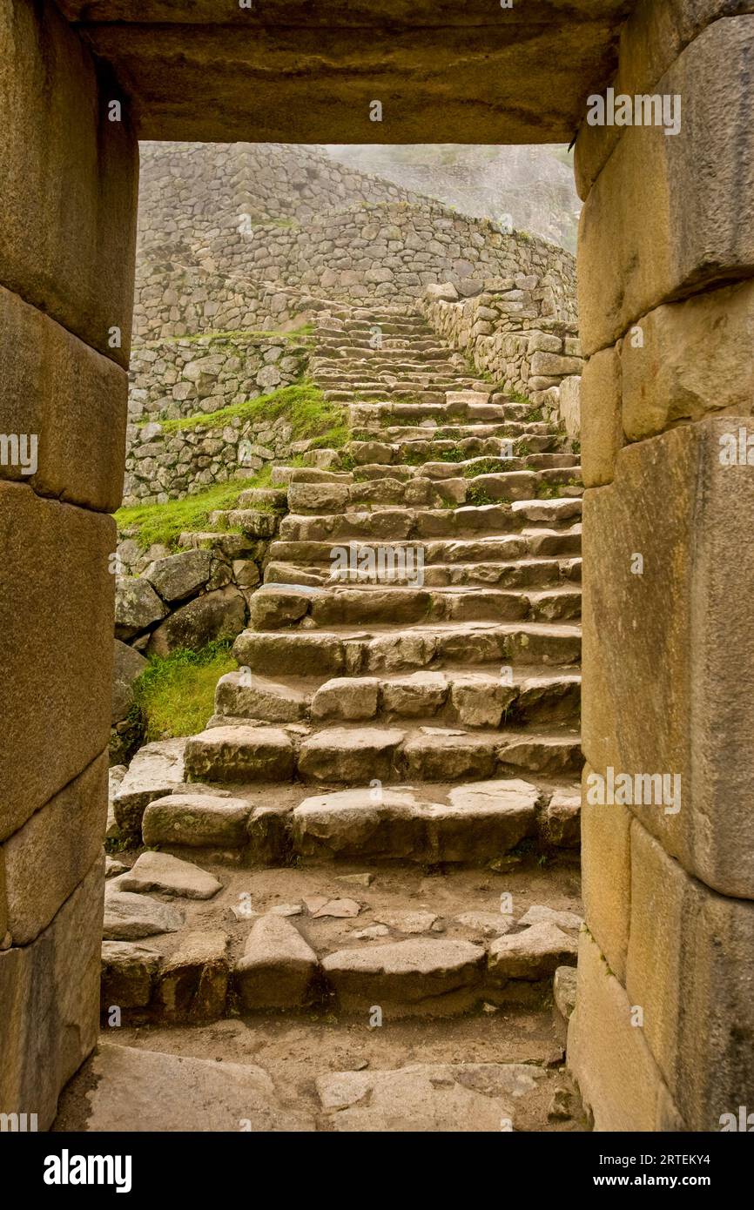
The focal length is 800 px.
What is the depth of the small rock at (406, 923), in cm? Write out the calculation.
Opposite edges: (375, 920), (437, 922)
Real size ≈ 23.8 cm
Size in the image = √((437 - 375)² + (922 - 920)²) = 62 px
Depth = focal length · real size / size in the image = 800 · 23.8 / 62 = 307.1 cm
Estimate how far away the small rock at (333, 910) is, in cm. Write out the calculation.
Opposite edges: (315, 910), (360, 910)
Real size ≈ 17.9 cm
Size in the image = 360 - 315 = 45 px
Depth = focal length · real size / size in the image = 800 · 17.9 / 45 = 318.2 cm
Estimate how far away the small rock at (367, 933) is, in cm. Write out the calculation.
Opposite edges: (352, 937), (388, 929)
Real size ≈ 14.0 cm
Size in the image = √((388 - 352)² + (937 - 929)²) = 37 px
Depth = focal length · real size / size in the image = 800 · 14.0 / 37 = 302.7 cm
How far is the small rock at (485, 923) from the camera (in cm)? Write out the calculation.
Opposite edges: (456, 919), (514, 925)
Real size ≈ 22.2 cm
Size in the image = √((514 - 456)² + (925 - 919)²) = 58 px
Depth = focal length · real size / size in the image = 800 · 22.2 / 58 = 306.2 cm
